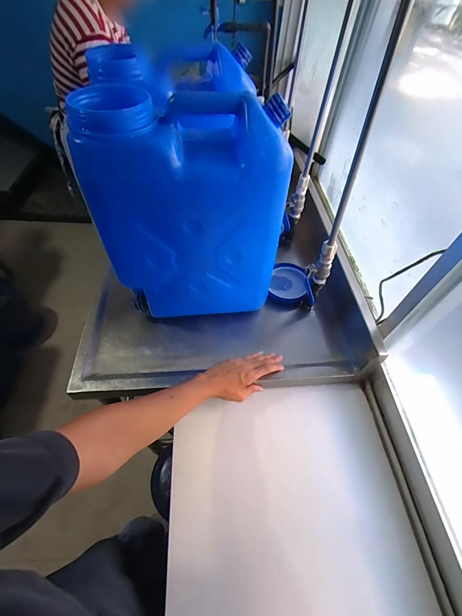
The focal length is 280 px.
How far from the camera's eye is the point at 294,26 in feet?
3.98

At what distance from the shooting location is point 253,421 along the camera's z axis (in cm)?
58.1

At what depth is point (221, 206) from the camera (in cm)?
44.6

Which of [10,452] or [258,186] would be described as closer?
[10,452]

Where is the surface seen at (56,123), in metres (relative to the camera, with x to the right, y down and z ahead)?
(-0.637, -0.675, 1.032)

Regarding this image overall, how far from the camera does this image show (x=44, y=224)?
2.08 meters

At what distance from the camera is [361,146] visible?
1.324ft

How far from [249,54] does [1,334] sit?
1.58 metres

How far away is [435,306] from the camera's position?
47.1cm

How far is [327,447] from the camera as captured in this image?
1.852ft

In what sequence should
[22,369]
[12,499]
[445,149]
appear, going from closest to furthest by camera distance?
[12,499] < [22,369] < [445,149]

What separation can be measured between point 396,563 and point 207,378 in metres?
0.43

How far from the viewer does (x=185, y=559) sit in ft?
1.52

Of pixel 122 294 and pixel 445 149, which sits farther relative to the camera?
pixel 445 149

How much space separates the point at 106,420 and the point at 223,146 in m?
0.43

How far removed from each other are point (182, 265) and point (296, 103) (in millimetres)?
867

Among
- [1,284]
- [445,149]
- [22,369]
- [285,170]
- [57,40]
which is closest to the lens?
[285,170]

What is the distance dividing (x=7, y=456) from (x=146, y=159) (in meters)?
0.37

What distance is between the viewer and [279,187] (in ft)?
1.45

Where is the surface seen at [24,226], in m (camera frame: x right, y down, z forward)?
(-1.486, -0.587, 2.030)

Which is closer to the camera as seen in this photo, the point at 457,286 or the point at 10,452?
the point at 10,452

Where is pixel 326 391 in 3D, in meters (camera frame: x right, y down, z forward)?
(0.212, 0.185, 0.625)

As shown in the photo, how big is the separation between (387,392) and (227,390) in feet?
1.12
